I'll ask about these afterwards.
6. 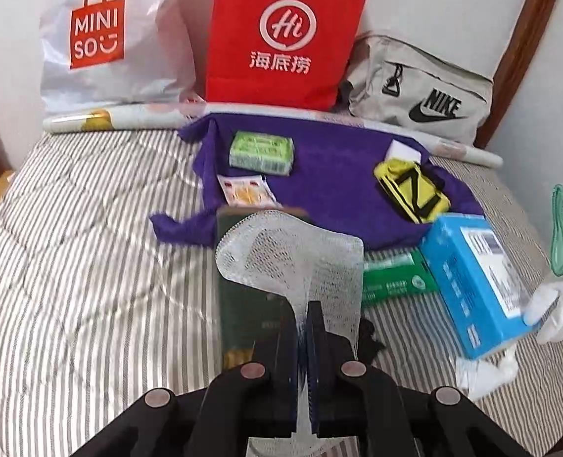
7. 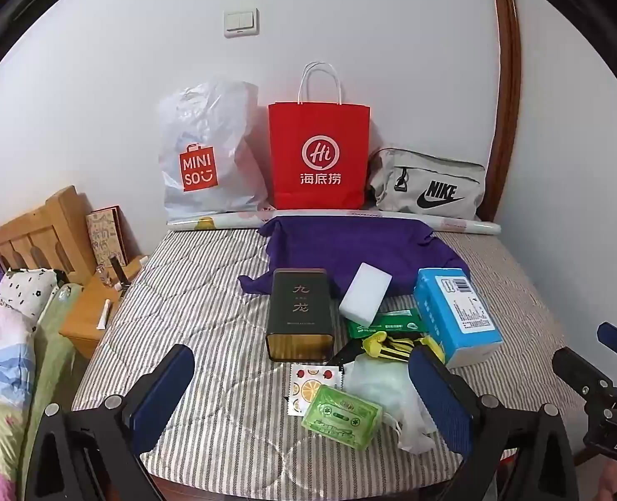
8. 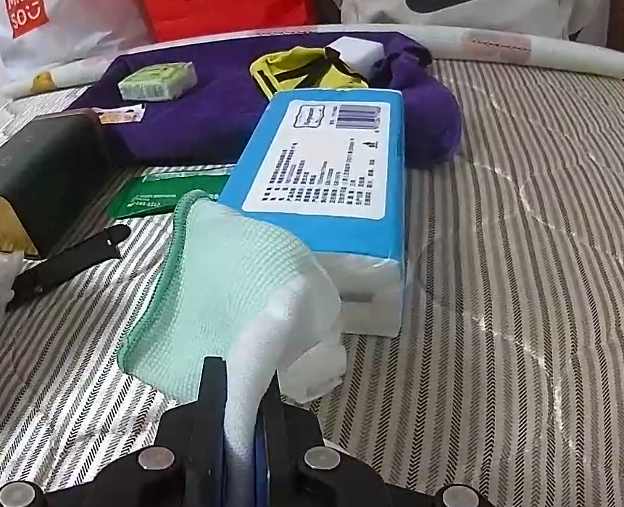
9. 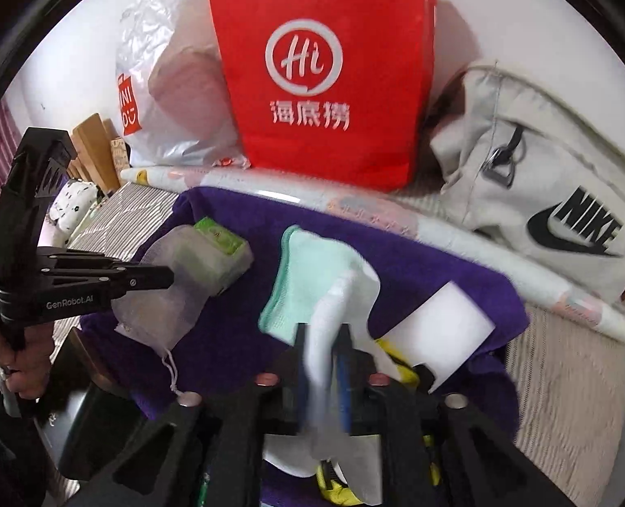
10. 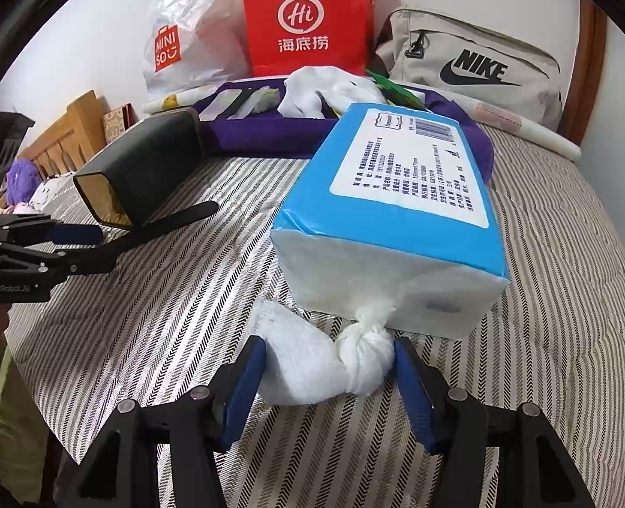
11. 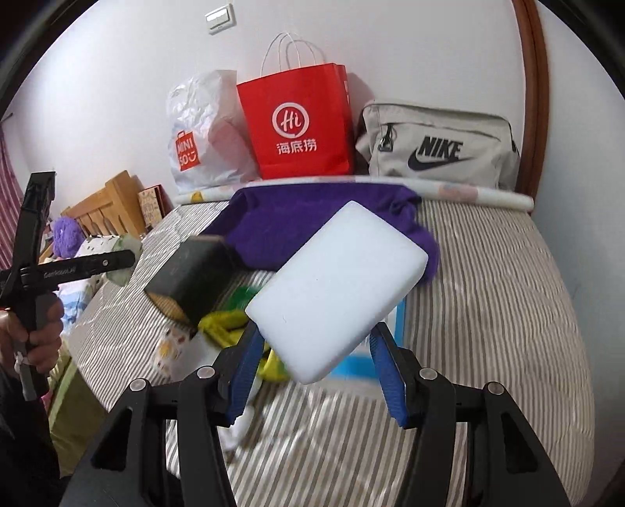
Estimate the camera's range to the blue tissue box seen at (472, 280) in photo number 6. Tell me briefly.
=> Somewhere near 9.8 inches.
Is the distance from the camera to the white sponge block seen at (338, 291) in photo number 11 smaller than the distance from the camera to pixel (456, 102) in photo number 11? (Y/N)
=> Y
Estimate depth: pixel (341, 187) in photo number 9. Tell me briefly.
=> 9.8 inches.
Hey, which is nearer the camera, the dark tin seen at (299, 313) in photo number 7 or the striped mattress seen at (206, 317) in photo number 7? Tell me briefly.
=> That's the dark tin.
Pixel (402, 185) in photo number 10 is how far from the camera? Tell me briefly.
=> About 3.9 inches from the camera.
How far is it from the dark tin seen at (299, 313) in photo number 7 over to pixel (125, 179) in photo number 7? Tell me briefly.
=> Approximately 29.1 inches.
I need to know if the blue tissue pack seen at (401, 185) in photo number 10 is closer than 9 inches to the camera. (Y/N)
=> Y
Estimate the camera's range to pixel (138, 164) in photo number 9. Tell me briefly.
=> Around 13.6 inches.
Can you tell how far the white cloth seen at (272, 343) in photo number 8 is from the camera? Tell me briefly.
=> It's roughly 4.3 inches from the lens.
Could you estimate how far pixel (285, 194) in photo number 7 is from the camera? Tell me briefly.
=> It's 24.6 inches away.
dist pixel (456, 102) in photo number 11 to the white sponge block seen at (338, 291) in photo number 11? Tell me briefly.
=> Close to 24.1 inches.
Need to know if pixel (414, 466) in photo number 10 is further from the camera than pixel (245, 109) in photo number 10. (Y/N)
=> N
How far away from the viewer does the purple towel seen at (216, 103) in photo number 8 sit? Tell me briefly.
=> Approximately 16.3 inches.
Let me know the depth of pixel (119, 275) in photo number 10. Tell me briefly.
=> Roughly 6.4 inches.
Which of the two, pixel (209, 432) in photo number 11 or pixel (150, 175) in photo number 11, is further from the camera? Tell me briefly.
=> Pixel (150, 175) in photo number 11, by depth.
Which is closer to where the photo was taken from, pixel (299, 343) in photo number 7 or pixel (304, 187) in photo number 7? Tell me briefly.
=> The nearer one is pixel (299, 343) in photo number 7.
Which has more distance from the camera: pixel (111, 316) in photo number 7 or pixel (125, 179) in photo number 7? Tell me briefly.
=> It's pixel (125, 179) in photo number 7.
